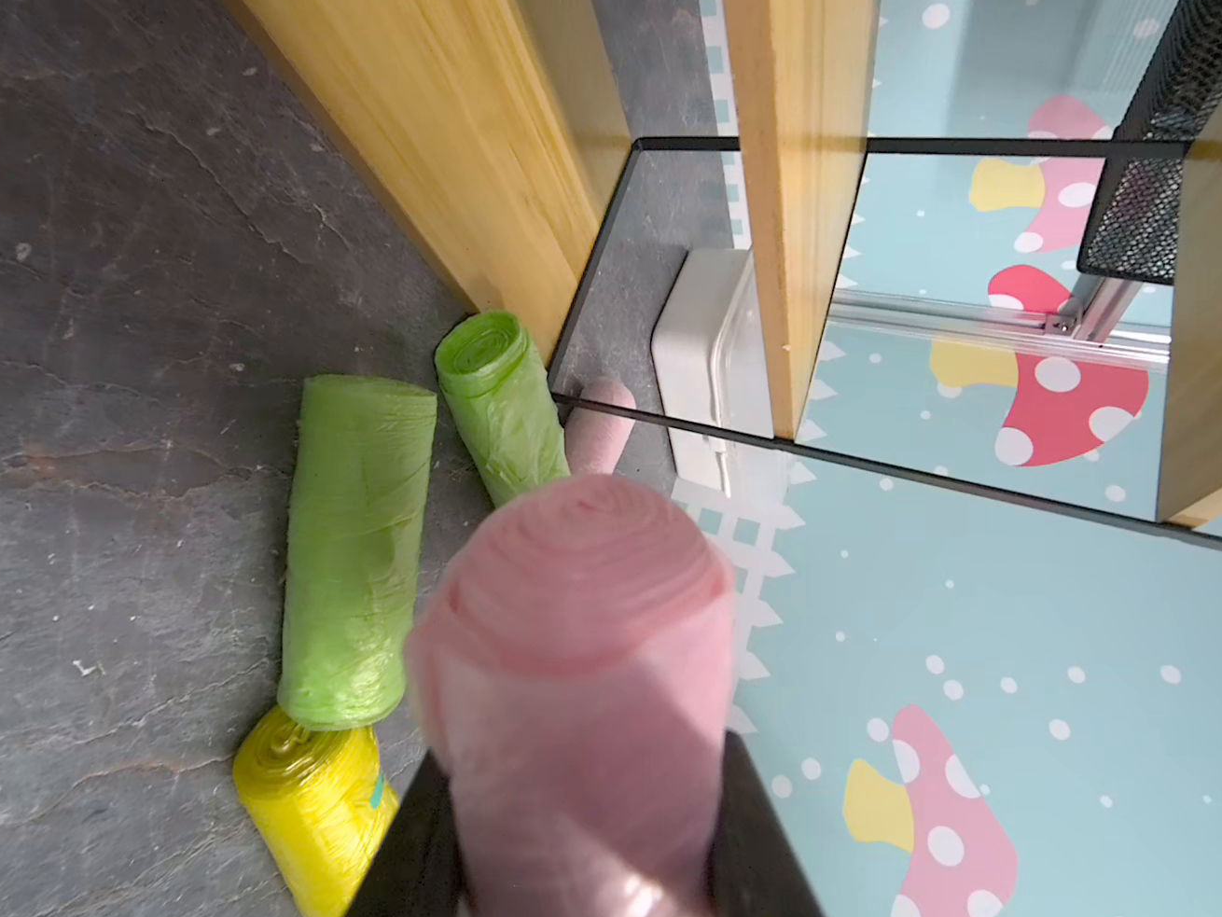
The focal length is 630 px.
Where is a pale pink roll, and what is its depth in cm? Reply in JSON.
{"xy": [570, 640], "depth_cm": 7.0}
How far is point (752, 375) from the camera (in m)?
0.59
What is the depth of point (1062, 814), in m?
0.60
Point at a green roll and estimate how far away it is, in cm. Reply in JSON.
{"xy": [365, 419], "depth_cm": 24.1}
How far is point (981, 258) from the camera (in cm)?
75.4
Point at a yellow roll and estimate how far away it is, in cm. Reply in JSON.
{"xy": [315, 792], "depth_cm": 25.0}
